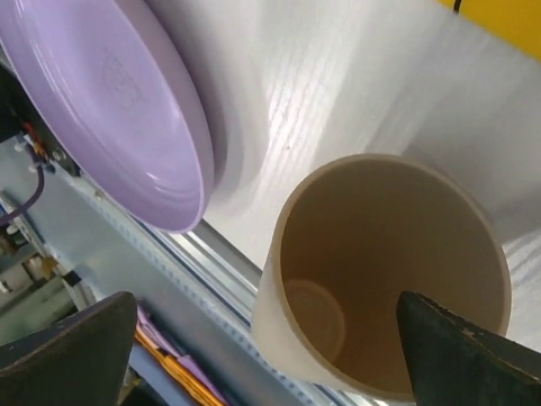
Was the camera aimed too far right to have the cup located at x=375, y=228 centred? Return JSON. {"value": "no"}
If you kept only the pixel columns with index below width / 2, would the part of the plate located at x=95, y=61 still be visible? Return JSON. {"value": "yes"}
